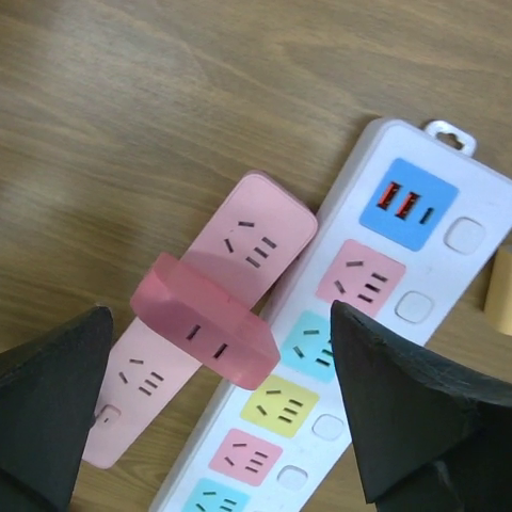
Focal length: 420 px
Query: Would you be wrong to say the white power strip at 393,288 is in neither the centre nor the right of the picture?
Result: yes
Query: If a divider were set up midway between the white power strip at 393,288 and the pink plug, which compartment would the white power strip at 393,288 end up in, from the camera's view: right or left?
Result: right
